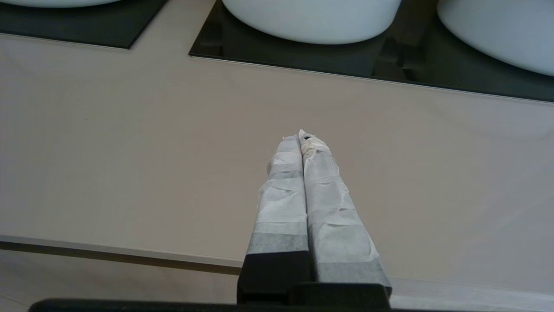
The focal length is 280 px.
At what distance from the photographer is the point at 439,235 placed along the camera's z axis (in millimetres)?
251

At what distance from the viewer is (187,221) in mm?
241

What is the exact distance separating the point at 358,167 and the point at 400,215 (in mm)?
62

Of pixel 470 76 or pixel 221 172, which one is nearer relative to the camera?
pixel 221 172

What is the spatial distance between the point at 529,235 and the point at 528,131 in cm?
15.2

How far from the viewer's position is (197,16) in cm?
44.2

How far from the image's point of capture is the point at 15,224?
8.99 inches

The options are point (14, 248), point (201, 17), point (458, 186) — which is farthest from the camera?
point (201, 17)

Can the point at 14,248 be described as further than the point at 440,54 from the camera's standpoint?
No

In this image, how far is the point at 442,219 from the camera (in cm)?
26.0

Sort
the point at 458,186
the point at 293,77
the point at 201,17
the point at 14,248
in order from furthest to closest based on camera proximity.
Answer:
the point at 201,17
the point at 293,77
the point at 458,186
the point at 14,248

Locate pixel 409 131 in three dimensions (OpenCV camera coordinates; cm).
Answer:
(15.3, -3.1, 32.6)

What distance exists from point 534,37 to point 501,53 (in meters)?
0.039

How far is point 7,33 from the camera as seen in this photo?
38.1 cm

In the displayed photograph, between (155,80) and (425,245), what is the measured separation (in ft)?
1.140

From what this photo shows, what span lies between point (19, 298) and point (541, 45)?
0.628 meters

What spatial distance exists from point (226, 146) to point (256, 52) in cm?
17.2

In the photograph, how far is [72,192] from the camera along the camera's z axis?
0.249m

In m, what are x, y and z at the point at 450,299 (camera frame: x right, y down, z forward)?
(0.136, 0.113, 0.219)

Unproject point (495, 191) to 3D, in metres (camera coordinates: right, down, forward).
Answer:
(0.222, 0.035, 0.283)

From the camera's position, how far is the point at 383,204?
265mm

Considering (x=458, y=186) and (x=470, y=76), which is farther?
(x=470, y=76)

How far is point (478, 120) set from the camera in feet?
1.130
